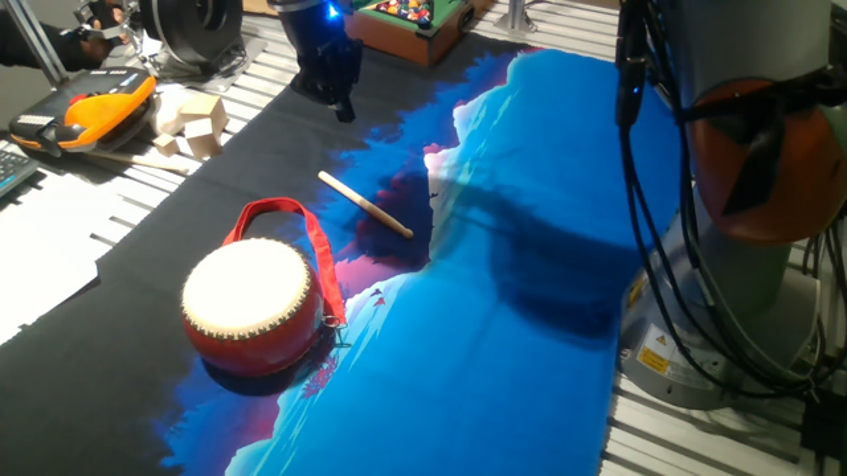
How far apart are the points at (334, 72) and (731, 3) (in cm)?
46.9
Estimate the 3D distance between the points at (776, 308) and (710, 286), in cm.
7.0
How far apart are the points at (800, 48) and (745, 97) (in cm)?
4.7
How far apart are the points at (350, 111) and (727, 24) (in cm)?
49.7
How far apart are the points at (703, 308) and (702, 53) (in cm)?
29.7
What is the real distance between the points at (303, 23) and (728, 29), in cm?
45.3
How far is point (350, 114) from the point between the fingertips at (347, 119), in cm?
0.9
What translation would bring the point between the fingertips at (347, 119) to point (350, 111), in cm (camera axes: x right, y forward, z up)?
0.5, -0.9, 0.9
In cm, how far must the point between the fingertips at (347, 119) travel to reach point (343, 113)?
2.1
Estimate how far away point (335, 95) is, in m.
0.791
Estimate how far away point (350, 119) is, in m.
0.827
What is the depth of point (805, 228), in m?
0.480
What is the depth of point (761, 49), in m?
0.451
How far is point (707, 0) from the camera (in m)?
0.456
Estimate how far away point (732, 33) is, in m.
0.456
